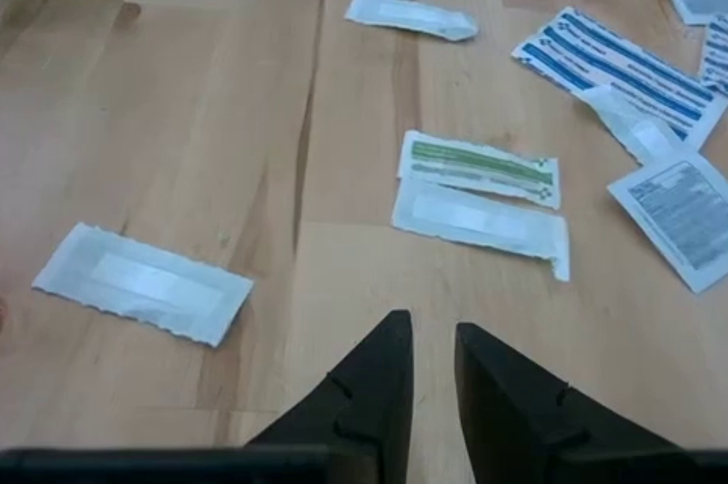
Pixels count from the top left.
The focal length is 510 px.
[request] In the camera image, which one lacks the other on its right side: the narrow green-printed strip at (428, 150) or the thin white packet at (125, 278)? Answer in JSON.
[reply] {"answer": "the narrow green-printed strip"}
[request] If a laser pointer held at the thin white packet at (125, 278) put its dot on the narrow green-printed strip, in which direction across the image was it shining, left or right? Answer in JSON.
[reply] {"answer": "right"}
